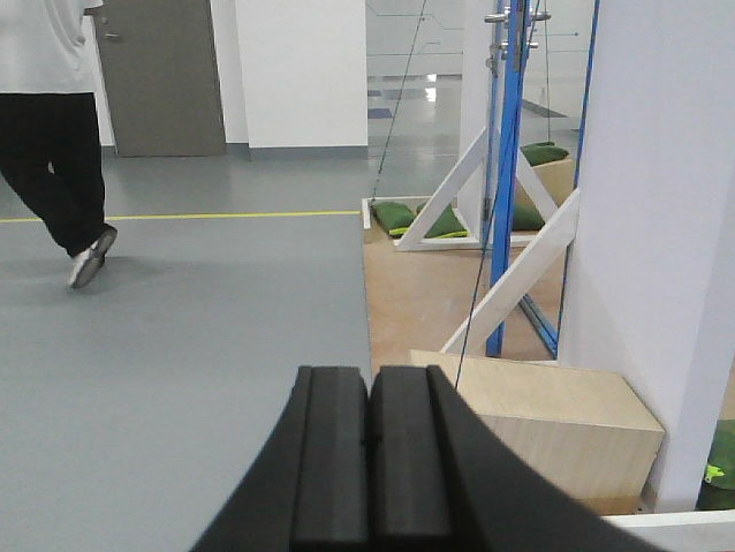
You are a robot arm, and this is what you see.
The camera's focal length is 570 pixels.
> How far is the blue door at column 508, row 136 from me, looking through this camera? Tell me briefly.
Estimated at 59.0 in.
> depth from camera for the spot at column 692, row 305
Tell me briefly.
Somewhere near 40.2 in.
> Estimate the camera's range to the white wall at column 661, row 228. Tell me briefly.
Depth: 43.7 in.
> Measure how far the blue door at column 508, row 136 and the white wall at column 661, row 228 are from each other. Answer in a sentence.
It's about 20.4 in.
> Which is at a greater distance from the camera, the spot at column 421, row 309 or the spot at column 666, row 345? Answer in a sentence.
The spot at column 421, row 309 is more distant.
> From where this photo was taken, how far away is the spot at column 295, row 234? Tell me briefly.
Roughly 117.2 in from the viewpoint.
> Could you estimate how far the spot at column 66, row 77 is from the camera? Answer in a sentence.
I'd estimate 87.0 in.
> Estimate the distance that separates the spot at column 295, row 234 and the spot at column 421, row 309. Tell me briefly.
Around 42.2 in, point to point.
